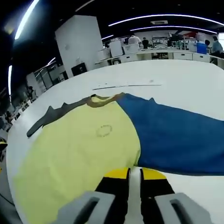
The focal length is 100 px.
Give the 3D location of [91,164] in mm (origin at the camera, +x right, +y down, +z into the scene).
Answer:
(-36, 81, 144)

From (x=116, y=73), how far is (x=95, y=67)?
2.412 m

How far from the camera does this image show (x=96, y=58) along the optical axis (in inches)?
104.57

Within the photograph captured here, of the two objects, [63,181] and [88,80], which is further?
[88,80]

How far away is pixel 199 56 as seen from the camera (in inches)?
47.19

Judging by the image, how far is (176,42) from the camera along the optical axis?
345.4 cm

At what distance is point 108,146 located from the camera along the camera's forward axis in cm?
16.1

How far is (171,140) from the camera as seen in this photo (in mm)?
128

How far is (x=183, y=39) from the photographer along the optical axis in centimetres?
328.8

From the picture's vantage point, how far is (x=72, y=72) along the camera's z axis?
2.591 meters

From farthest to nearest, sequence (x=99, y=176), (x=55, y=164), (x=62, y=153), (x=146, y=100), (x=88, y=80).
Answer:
1. (x=88, y=80)
2. (x=146, y=100)
3. (x=62, y=153)
4. (x=55, y=164)
5. (x=99, y=176)

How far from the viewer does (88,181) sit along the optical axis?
121mm

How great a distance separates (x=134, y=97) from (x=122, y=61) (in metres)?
2.104

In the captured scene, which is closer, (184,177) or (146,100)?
(184,177)

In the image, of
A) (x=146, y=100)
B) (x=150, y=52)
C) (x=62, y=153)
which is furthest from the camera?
(x=150, y=52)

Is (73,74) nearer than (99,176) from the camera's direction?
No

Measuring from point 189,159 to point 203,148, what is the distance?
1.17 inches

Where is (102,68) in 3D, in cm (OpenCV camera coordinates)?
(-11.3, -44.1, 97.4)

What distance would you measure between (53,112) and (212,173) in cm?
47.8

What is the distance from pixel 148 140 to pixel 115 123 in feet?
0.255

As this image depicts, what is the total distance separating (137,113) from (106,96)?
0.488ft

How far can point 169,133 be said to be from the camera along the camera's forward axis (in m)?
0.141

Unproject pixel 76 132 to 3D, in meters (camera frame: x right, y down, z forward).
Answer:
(-0.085, 0.046, 0.224)
